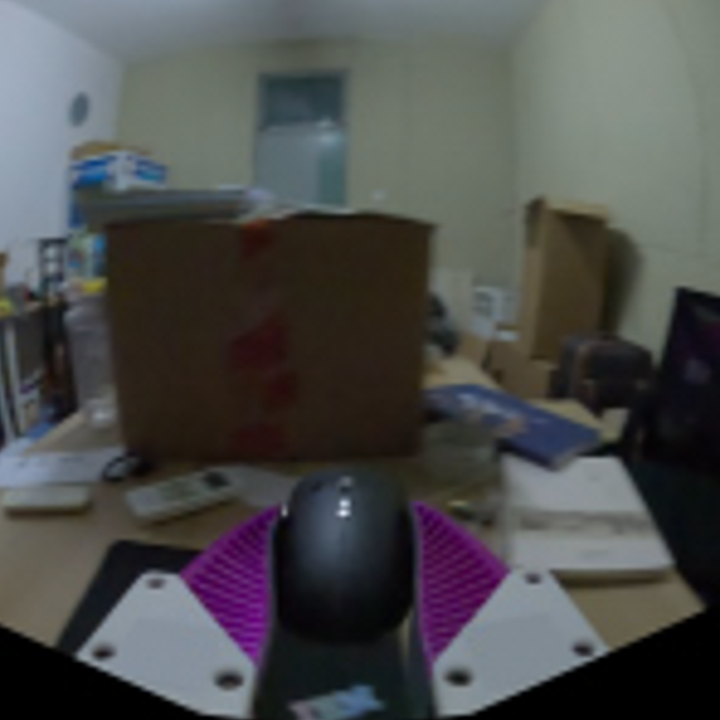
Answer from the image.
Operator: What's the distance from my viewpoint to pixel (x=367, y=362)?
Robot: I'd say 52.6 centimeters.
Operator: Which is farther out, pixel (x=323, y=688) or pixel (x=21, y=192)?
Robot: I think pixel (x=21, y=192).
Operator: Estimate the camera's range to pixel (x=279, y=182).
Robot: That's 349.4 centimeters.
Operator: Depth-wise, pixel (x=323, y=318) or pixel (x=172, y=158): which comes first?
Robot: Pixel (x=323, y=318).
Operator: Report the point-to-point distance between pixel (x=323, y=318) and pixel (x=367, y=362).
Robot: I get 7.7 centimeters.
